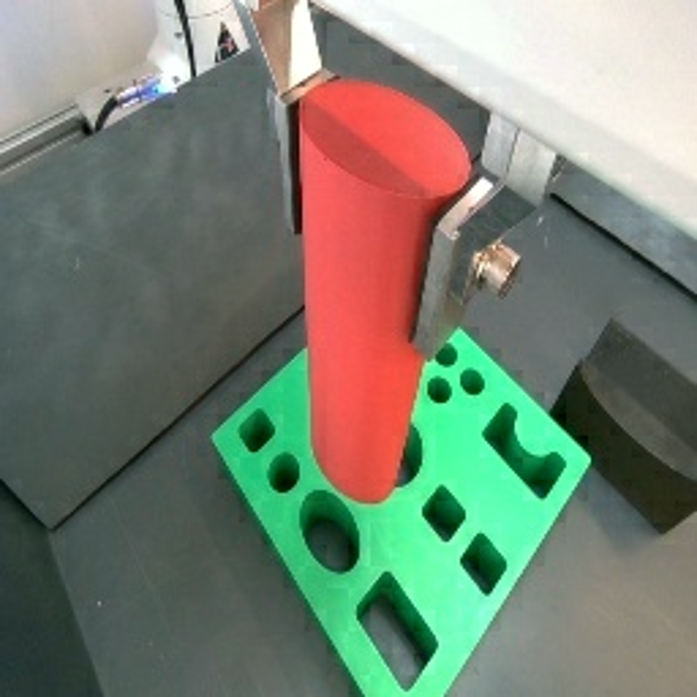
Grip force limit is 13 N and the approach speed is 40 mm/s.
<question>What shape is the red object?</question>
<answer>It is a long cylinder with an oval-looking end.</answer>
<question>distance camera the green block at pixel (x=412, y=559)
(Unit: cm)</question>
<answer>About 32.3 cm</answer>
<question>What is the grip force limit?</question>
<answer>The grip force limit is 13 N.</answer>
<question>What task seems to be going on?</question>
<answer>The gripper seems to be inserting a held peg into a board with shaped holes.</answer>
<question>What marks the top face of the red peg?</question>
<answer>A darker shaded area with a straight edge</answer>
